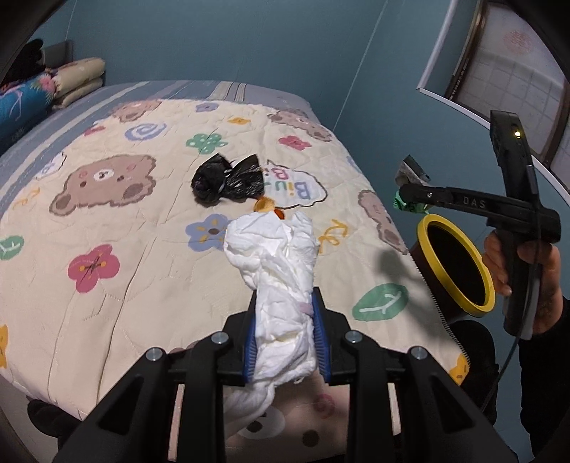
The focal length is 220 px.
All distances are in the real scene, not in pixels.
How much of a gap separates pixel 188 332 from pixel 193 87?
1.42 m

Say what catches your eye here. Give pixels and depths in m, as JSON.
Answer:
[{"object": "crumpled white tissue", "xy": [274, 256], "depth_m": 0.121}, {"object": "wrapper", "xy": [409, 170], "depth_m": 0.198}, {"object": "yellow-rimmed bin", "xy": [432, 222], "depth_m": 0.438}]

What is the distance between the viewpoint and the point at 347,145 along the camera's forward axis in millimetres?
1427

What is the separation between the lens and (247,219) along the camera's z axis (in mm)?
146

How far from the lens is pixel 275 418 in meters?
0.15

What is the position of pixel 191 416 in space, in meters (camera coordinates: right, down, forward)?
(-0.025, 0.047, 0.041)

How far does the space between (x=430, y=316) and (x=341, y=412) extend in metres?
0.20

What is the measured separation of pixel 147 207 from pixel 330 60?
1.70 metres

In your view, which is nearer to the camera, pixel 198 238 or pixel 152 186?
pixel 198 238

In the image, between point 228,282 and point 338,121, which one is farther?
point 338,121

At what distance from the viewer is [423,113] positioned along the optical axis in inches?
27.84

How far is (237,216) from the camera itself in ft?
1.07

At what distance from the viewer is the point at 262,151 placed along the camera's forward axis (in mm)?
472

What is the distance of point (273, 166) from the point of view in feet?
1.46

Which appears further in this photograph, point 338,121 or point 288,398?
point 338,121

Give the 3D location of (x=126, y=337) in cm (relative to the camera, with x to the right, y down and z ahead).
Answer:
(-15.8, 9.5, 16.0)

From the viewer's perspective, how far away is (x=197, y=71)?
118.7 cm

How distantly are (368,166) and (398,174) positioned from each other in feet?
3.54
